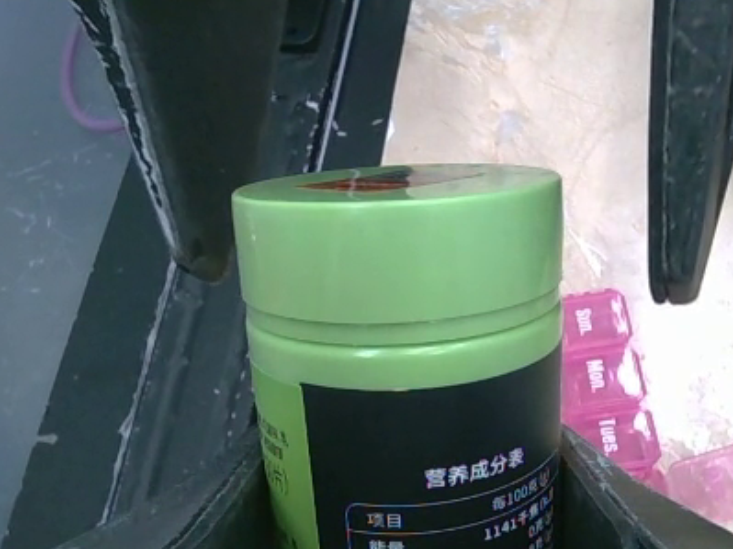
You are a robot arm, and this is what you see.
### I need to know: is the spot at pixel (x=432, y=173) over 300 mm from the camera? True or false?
False

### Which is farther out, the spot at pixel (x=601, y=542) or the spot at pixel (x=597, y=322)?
The spot at pixel (x=597, y=322)

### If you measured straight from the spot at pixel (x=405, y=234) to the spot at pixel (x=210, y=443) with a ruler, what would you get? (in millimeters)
~296 mm

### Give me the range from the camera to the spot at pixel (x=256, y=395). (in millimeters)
~108 mm

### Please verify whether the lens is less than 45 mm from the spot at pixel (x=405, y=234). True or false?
False

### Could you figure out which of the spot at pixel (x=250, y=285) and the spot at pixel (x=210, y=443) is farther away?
The spot at pixel (x=210, y=443)

